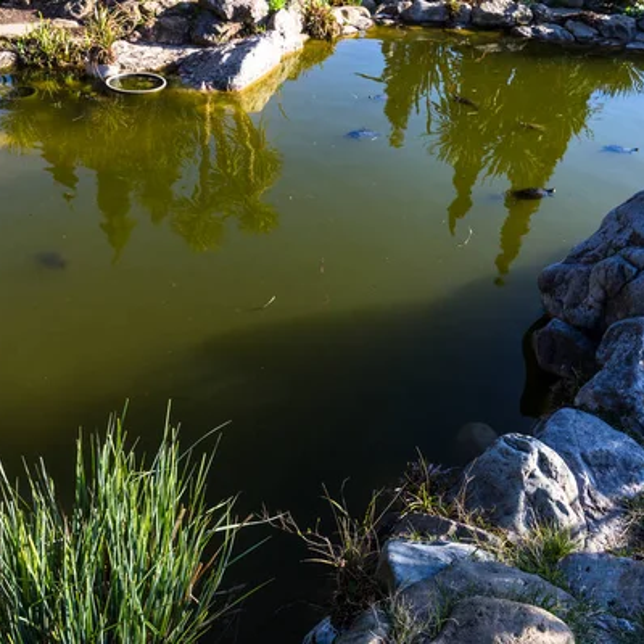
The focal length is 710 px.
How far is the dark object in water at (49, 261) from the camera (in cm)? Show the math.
Endpoints: (36, 257), (67, 262)
Physical size ~ 23.7 cm
Size in the image = sqrt((67 - 36)**2 + (262 - 257)**2) = 31 px
Depth = focal length * physical size / size in the image = 710 * 23.7 / 31 = 542.8 cm
